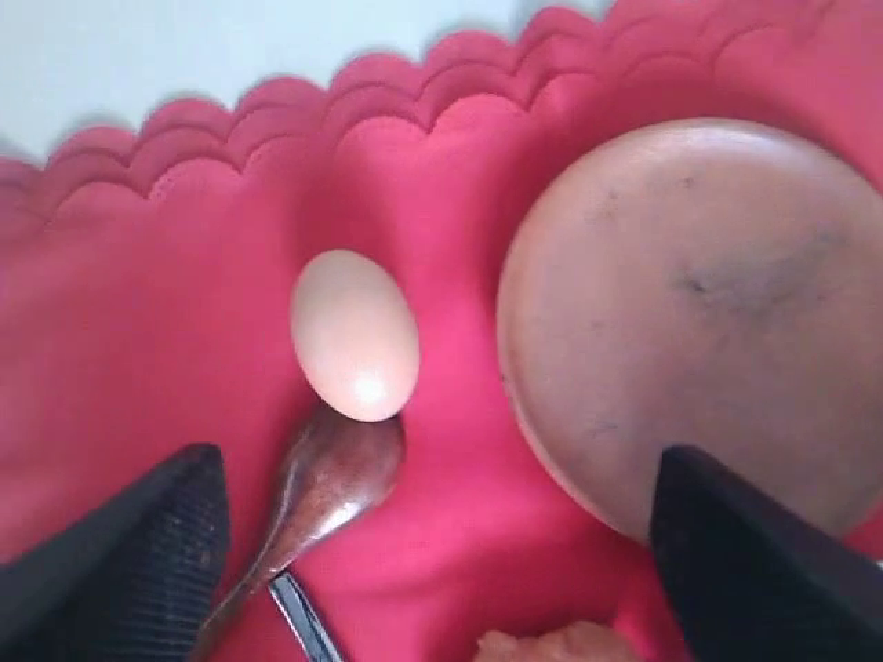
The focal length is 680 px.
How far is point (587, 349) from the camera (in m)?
0.24
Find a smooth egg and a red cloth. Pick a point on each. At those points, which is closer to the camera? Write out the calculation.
Smooth egg: pixel (355, 335), depth ≈ 21.3 cm
Red cloth: pixel (167, 317), depth ≈ 25.3 cm
Depths: 21.3 < 25.3
Closer: smooth egg
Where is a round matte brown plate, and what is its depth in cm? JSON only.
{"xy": [704, 317], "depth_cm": 24.2}
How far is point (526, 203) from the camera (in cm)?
25.3
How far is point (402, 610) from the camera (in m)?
0.24
